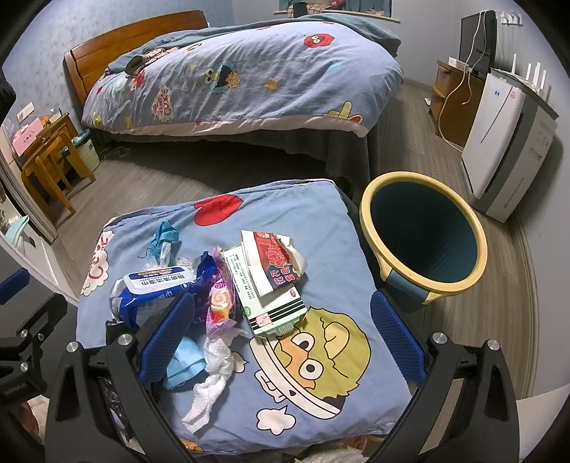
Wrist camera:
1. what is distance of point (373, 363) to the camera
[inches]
8.6
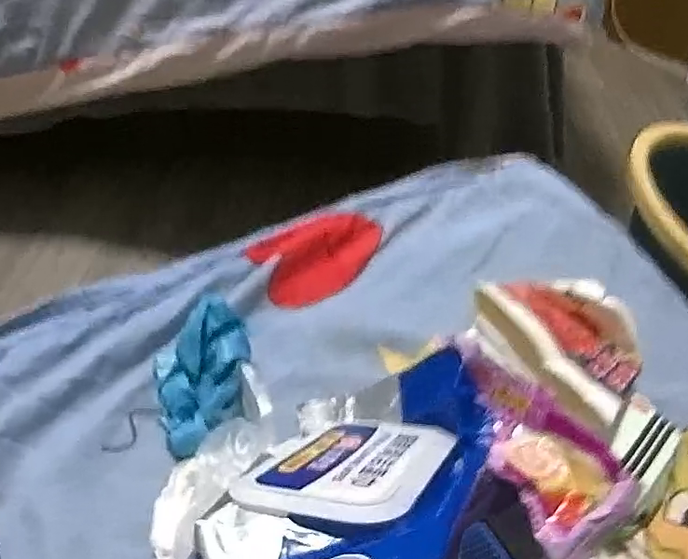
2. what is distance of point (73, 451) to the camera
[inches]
10.3
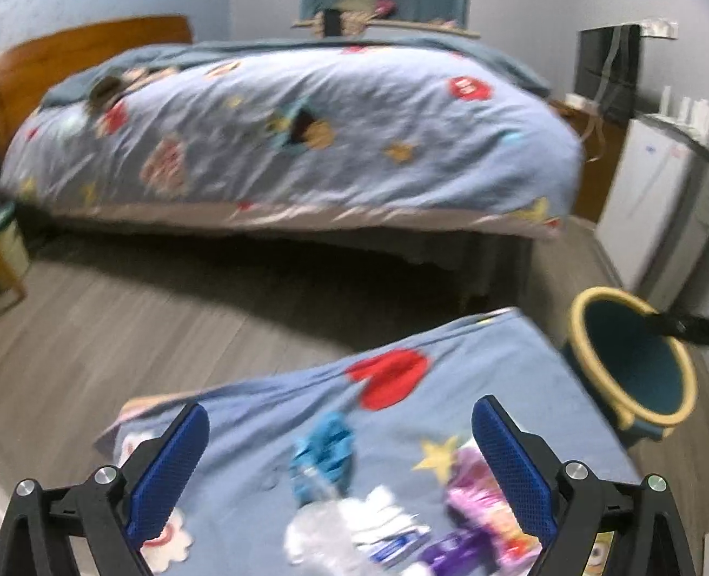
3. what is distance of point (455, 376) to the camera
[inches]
13.6
